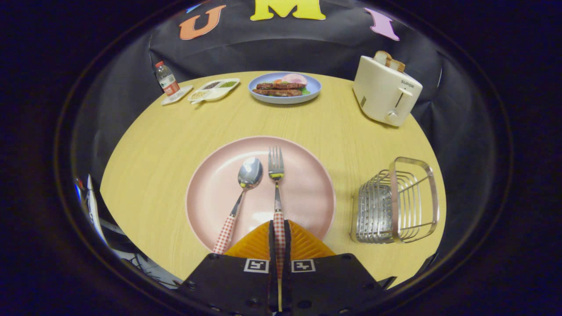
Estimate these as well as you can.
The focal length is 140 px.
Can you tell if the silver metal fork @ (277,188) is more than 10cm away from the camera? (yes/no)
yes
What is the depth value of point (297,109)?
31.4cm
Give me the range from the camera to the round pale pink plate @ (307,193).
18.3cm
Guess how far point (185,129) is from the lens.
27.5cm
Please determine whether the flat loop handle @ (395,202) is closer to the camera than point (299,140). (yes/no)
yes
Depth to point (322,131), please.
26.7cm
